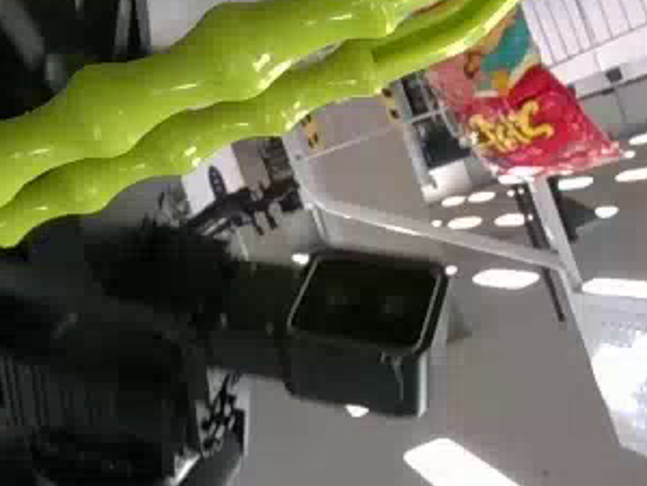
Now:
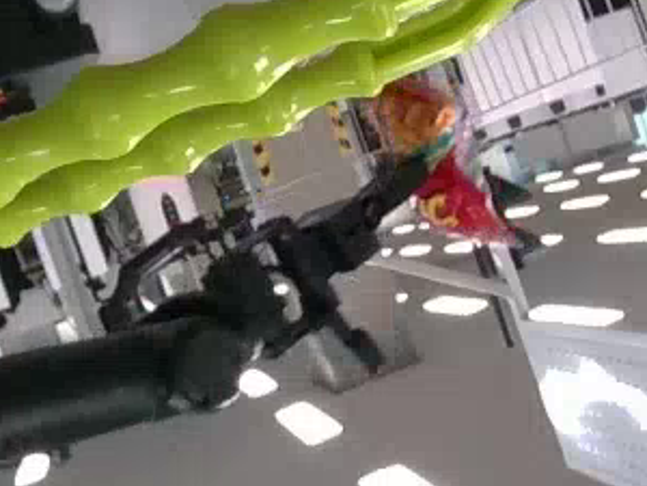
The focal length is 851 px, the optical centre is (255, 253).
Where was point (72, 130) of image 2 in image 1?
moved
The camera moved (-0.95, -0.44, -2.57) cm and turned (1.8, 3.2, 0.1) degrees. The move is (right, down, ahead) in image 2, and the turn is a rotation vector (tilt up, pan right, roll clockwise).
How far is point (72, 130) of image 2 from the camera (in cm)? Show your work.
In image 1: it moved, so can't triangulate
Depth by eye ≈ 13.9 cm
